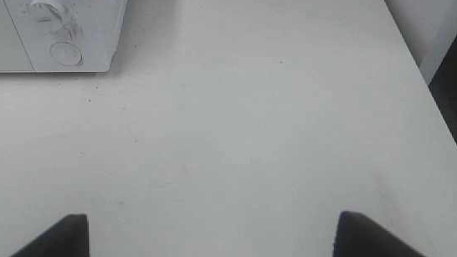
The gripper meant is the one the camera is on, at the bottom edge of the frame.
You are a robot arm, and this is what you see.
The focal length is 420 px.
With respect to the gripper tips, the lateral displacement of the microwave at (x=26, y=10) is eight inches to the left.
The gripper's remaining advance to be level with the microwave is fifteen inches.
